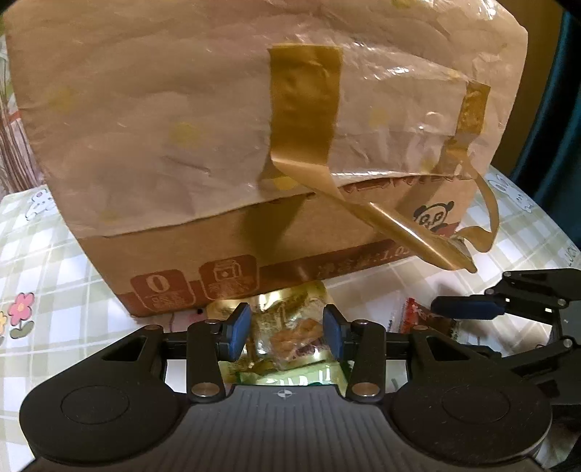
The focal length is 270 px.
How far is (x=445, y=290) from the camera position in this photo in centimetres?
20.5

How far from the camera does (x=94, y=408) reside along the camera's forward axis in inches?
1.69

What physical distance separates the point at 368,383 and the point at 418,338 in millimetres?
36

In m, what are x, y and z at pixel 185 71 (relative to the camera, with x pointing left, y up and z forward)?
(0.034, 0.059, 0.074)

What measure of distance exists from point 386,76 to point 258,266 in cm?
12.6

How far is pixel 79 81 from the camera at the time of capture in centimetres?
6.1

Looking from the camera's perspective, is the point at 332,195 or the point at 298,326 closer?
the point at 332,195

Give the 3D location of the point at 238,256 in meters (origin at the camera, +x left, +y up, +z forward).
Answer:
(0.027, -0.006, 0.154)

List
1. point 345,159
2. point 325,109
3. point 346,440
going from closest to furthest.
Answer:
point 346,440
point 325,109
point 345,159

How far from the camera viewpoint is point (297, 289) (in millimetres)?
194

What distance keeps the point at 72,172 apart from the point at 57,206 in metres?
0.023

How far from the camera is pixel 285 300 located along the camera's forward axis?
0.617 feet

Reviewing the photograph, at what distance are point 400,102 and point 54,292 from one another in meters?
0.297

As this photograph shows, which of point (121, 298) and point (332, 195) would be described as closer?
point (332, 195)

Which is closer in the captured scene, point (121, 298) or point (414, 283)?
point (121, 298)

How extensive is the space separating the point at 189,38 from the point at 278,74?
0.035m

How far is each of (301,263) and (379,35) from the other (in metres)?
0.139

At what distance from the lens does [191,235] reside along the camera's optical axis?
13.1cm

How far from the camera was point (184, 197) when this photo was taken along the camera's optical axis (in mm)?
111

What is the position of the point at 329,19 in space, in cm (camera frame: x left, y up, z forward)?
(-1.6, 8.1, 7.1)

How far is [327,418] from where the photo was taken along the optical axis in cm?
4.9

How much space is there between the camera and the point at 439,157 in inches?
5.46

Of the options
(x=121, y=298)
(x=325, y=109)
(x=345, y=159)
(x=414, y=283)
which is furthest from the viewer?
(x=414, y=283)
